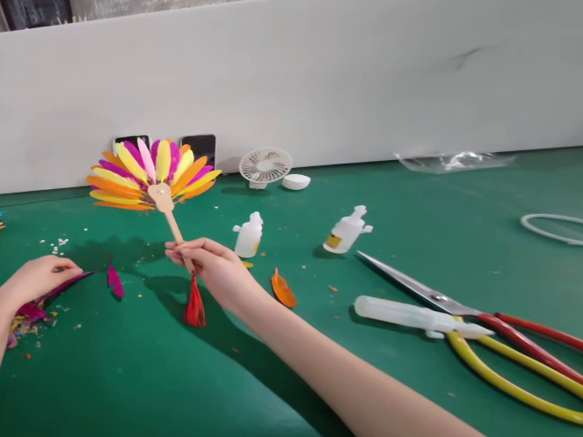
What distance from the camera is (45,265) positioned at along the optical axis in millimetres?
274

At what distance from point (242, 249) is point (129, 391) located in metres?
0.281

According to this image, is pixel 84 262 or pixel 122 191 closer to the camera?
pixel 122 191

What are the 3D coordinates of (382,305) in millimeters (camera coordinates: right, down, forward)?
(84, 124, 417)

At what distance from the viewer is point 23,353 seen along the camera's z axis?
8.84 inches

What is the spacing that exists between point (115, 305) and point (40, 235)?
25.1cm

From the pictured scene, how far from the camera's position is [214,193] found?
66.4 cm

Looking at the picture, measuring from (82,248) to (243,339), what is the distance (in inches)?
11.40

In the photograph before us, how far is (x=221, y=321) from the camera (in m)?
0.353

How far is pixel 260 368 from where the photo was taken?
32.1 cm

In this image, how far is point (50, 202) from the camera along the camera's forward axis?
1.594ft

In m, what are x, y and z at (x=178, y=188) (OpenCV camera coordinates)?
(-0.123, -0.052, 0.361)

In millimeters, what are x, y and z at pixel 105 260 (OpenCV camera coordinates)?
(-254, 91, 386)

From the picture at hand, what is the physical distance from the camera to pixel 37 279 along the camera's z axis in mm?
245

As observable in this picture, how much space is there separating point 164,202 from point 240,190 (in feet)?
1.169

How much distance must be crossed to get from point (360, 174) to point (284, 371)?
623mm

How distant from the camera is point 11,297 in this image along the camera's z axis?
20.7cm

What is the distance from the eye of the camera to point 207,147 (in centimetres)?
63.0

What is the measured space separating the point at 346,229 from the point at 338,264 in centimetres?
6.6
